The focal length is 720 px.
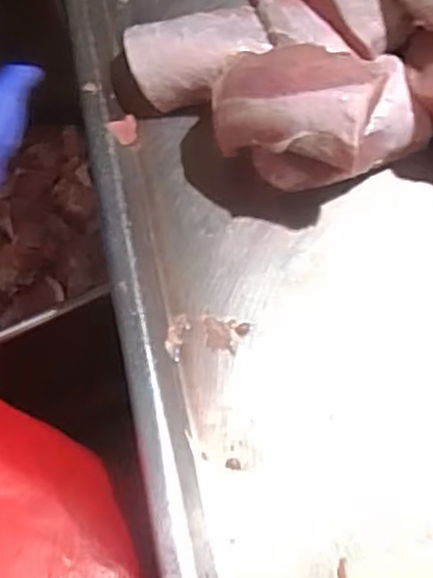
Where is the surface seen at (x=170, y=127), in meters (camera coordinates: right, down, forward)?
(-0.051, -0.176, 0.766)

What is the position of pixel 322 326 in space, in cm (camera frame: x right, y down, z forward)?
(9.6, 3.2, 66.6)

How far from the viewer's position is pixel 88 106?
75.4 centimetres

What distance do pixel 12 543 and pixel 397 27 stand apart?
618mm

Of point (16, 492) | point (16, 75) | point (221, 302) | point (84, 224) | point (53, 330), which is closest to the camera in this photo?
point (16, 492)

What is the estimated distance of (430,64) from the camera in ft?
2.269

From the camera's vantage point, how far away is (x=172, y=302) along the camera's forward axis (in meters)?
0.682

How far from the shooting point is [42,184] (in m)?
1.438

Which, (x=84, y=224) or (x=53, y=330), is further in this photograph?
(x=84, y=224)

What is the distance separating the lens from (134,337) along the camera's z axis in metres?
0.641

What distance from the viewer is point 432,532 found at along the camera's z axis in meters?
0.587

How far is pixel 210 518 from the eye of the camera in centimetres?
61.0

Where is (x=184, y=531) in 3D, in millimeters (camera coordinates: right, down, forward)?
(-25, 186, 594)

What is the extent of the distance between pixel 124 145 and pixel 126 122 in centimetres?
2.6

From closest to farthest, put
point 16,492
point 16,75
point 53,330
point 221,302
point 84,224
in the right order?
point 16,492
point 16,75
point 221,302
point 53,330
point 84,224

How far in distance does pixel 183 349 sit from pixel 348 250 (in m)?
0.185

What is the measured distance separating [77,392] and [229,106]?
0.468 meters

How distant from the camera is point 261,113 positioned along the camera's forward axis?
2.105ft

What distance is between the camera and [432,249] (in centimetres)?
69.9

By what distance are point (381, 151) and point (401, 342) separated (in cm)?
18.6

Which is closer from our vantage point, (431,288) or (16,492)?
(16,492)

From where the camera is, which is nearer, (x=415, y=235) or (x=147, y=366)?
(x=147, y=366)

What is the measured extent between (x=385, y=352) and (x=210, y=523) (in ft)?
0.682
